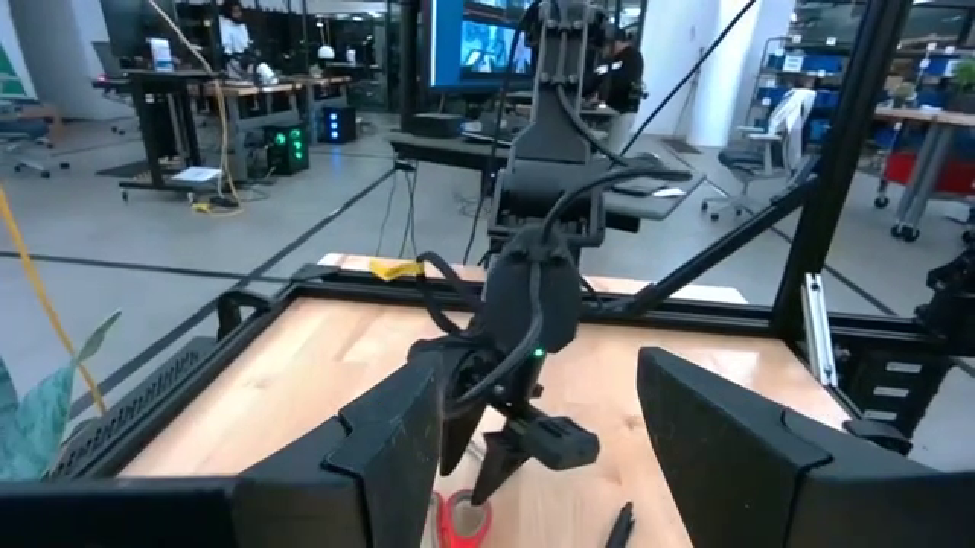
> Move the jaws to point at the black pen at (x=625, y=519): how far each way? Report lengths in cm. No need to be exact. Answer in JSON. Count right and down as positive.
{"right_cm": 10, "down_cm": 27}
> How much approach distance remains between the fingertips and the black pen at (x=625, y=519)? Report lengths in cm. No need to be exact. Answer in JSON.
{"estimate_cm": 21}
